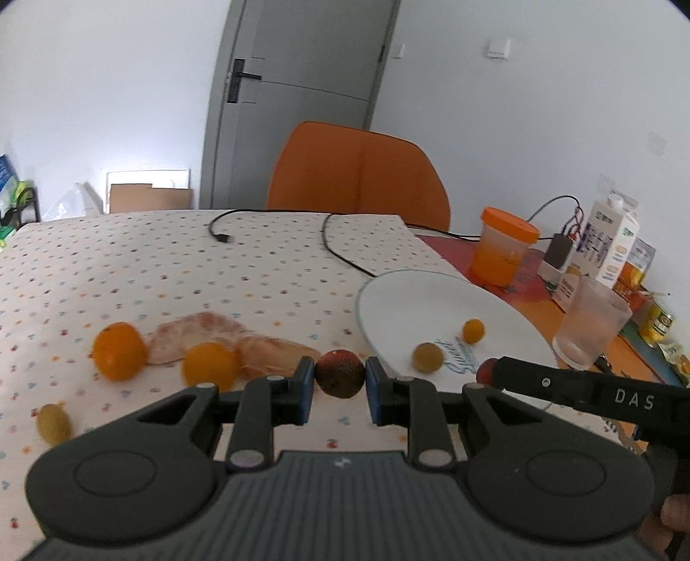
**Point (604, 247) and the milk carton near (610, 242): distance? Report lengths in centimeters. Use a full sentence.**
The direct distance between point (604, 247) and the milk carton near (610, 242) works out to 1.5 cm.

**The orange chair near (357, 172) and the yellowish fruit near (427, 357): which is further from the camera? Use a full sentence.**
Of the orange chair near (357, 172) and the yellowish fruit near (427, 357), the one farther from the camera is the orange chair.

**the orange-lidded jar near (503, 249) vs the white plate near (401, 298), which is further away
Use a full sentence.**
Comparing how far the orange-lidded jar near (503, 249) and the white plate near (401, 298) are from the camera, the farther is the orange-lidded jar.

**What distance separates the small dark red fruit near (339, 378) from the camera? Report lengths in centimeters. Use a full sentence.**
Seen from the camera, the small dark red fruit near (339, 378) lies at a depth of 13.9 cm.

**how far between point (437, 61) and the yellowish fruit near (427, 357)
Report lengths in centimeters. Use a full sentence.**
The estimated distance from the yellowish fruit near (427, 357) to point (437, 61) is 139.4 cm.

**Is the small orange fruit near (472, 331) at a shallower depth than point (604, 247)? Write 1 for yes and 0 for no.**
1

